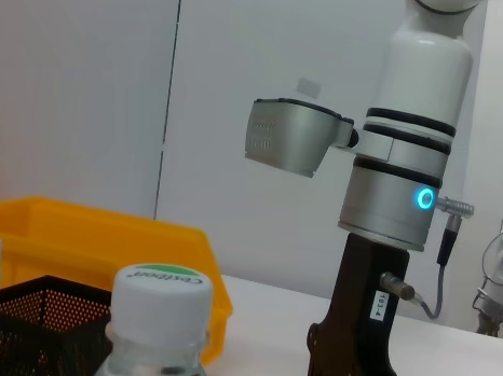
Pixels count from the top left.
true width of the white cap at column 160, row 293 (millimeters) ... 31
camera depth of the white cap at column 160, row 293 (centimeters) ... 19.8
